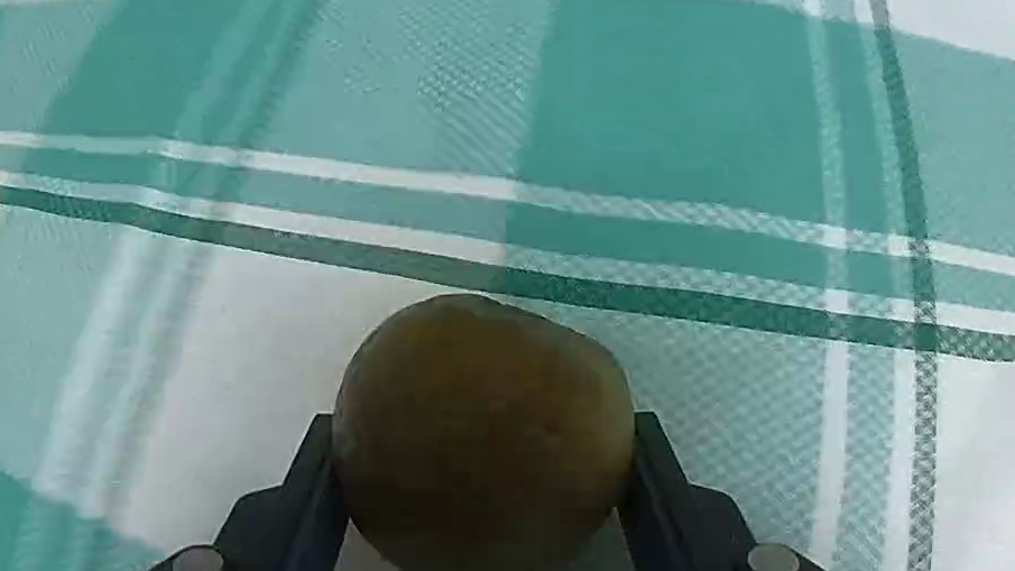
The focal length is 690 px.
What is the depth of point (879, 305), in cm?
13.4
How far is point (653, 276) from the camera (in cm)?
14.6
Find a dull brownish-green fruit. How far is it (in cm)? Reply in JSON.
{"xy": [479, 423], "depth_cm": 9.2}
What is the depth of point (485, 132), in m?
0.170
